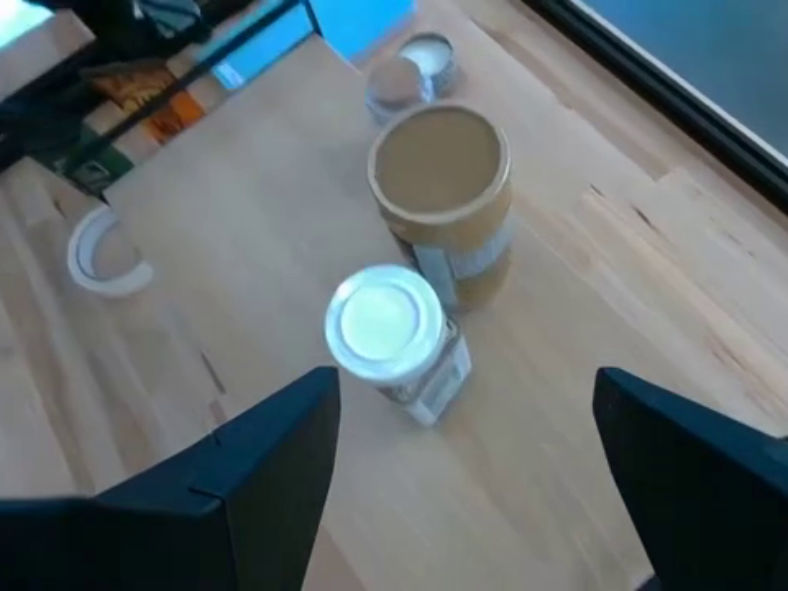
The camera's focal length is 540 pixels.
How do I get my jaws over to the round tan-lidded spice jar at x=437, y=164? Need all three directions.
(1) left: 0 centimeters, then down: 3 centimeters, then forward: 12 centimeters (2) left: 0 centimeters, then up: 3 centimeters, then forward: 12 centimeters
(2)
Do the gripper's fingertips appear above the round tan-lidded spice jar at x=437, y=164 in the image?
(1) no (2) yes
(1)
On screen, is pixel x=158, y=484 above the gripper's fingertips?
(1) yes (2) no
(2)
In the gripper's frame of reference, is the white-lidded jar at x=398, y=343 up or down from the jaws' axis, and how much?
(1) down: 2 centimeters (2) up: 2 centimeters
(1)
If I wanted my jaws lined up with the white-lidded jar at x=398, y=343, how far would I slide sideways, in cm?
Left: 2 centimeters
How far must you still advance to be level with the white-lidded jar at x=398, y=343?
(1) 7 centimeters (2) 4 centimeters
(1)
